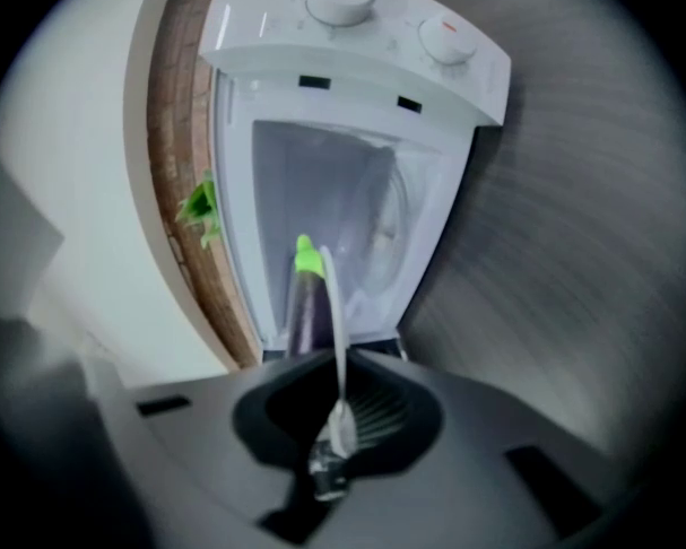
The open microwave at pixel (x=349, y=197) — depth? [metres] 0.388 metres
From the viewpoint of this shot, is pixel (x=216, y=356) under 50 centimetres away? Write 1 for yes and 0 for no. 0
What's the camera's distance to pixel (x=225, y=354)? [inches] 32.2 inches
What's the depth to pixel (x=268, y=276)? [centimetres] 18.2 centimetres
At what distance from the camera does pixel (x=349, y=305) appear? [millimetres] 334 millimetres
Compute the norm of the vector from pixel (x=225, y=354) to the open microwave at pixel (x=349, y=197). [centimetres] 104.2 centimetres
